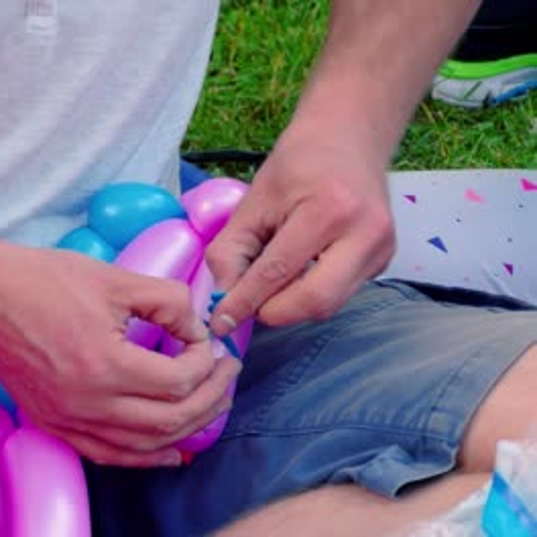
<question>Say the depth of the blue balloon at (131, 210). No need to be exact.</question>
<answer>966 millimetres</answer>
